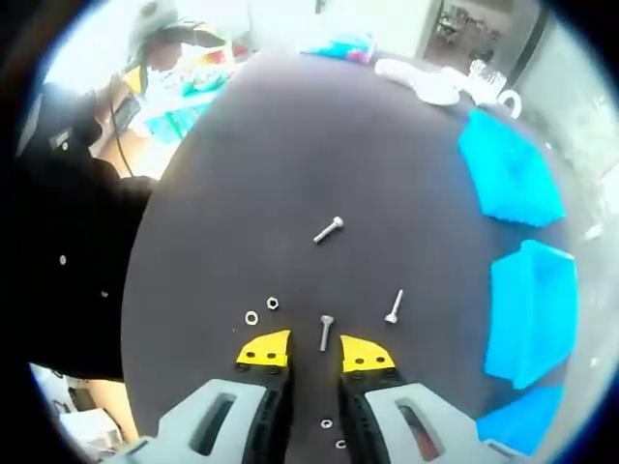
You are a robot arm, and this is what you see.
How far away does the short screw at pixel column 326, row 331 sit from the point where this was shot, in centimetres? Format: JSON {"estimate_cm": 12.7}
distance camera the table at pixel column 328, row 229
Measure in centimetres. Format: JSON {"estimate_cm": 15.0}
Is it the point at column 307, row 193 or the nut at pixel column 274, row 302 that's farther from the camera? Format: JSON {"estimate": "point at column 307, row 193"}
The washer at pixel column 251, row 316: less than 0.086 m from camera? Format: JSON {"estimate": false}
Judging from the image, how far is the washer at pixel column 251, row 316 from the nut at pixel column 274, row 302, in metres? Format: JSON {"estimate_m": 0.020}
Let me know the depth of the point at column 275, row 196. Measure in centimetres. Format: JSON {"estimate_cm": 16.1}
